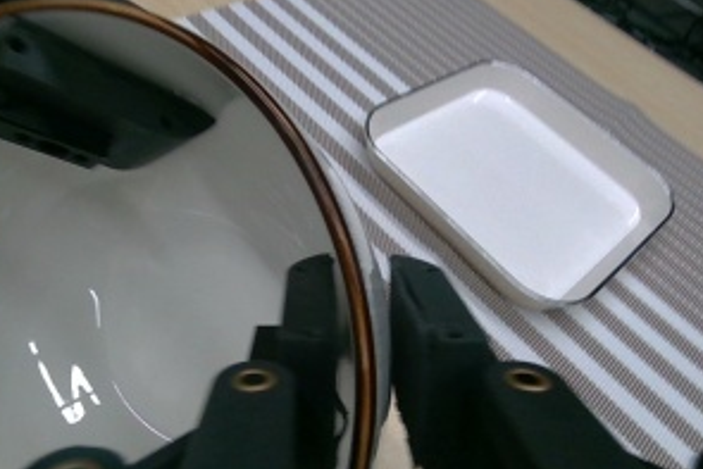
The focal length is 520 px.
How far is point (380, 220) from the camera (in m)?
0.272
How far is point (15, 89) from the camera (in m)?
0.091
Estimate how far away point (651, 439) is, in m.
0.233
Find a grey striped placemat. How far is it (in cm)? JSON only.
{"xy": [682, 353], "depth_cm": 26.4}
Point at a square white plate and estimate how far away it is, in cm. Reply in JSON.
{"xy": [542, 198], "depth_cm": 30.5}
